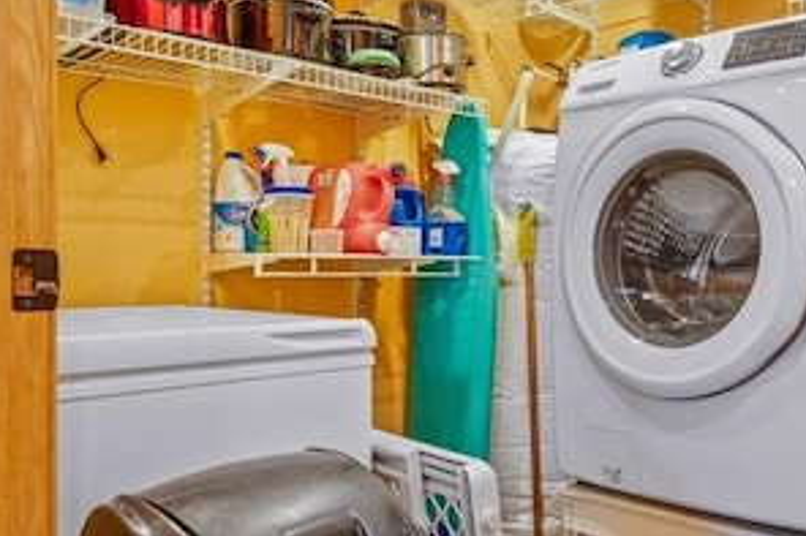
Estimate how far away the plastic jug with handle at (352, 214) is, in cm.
190.1
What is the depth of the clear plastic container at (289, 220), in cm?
181.4
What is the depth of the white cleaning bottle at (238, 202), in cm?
182.3
